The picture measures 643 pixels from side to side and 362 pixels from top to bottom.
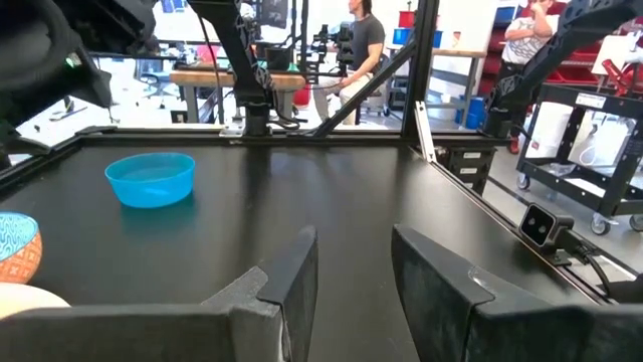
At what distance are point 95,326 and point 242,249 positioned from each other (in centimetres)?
36.6

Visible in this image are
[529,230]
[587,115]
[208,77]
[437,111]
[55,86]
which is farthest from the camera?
[437,111]

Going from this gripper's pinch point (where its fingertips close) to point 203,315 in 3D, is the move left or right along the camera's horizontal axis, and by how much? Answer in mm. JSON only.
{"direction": "left", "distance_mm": 23}

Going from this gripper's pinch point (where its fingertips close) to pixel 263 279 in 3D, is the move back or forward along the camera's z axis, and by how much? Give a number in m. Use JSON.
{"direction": "back", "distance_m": 0.041}

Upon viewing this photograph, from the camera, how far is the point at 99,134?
739 millimetres

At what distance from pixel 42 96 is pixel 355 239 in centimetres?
33.3

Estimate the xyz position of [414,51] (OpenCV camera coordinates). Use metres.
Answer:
(0.205, -0.301, 0.737)

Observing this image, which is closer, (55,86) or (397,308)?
(55,86)

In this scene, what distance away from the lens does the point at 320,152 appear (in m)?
0.743

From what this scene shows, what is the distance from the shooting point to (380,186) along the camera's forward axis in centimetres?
57.6

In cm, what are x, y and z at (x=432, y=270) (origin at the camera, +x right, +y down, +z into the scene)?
(2.5, 2.0, 7.5)

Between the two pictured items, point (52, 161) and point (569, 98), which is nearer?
point (52, 161)

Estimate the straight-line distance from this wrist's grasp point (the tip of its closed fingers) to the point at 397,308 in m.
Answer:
0.221

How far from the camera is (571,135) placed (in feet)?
7.880

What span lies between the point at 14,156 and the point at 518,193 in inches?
117.10

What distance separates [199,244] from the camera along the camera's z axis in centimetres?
39.4

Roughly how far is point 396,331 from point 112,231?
1.189 ft

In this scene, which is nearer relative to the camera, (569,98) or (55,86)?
(55,86)

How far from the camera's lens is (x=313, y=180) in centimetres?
59.2

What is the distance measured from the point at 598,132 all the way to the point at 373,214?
2547 millimetres

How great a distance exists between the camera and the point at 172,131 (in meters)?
0.787

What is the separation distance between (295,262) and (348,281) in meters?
0.286

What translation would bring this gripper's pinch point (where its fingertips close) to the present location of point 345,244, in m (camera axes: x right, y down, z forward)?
(0.016, 0.057, 0.300)

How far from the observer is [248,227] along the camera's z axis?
43.5 centimetres

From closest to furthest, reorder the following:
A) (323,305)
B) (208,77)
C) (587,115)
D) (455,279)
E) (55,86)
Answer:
(455,279)
(55,86)
(323,305)
(208,77)
(587,115)

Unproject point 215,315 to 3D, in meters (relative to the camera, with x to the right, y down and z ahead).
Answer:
(-0.012, 0.014, 0.035)

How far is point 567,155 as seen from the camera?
8.099 feet
